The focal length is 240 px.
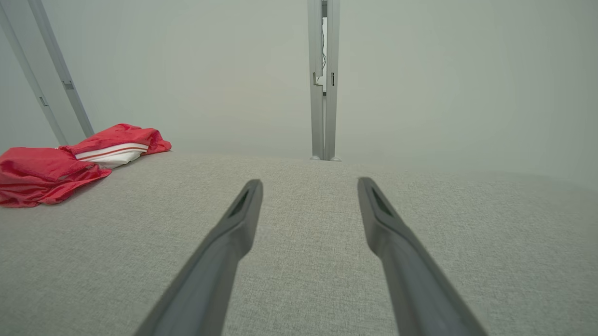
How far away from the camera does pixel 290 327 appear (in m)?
0.196

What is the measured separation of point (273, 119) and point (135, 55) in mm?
521

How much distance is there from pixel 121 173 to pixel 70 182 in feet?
0.259

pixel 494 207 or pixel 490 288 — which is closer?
pixel 490 288

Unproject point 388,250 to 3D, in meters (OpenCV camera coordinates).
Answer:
(0.029, 0.027, 0.076)

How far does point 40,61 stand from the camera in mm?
833

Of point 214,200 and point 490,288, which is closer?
point 490,288

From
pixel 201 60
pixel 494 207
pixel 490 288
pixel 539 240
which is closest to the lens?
pixel 490 288

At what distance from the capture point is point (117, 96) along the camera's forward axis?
2.928 ft

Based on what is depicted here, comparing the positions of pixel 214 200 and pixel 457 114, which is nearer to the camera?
pixel 214 200

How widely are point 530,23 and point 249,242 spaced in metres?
0.771

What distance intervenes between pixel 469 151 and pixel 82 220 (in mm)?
866

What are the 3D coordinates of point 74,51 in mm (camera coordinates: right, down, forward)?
(-828, -430, 847)

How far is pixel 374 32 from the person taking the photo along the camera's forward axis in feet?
1.947

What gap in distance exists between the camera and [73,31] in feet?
2.652

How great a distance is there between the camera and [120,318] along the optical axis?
0.686 ft

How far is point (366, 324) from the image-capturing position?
0.637 feet

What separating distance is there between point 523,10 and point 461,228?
569 mm

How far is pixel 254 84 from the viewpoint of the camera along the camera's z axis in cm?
73.5

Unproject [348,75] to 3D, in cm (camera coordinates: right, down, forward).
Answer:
(13.8, -25.6, 65.8)

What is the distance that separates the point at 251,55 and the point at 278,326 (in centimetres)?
69.1

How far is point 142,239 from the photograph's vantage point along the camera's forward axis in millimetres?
289

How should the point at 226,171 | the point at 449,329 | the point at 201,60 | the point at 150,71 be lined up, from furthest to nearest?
the point at 150,71
the point at 201,60
the point at 226,171
the point at 449,329
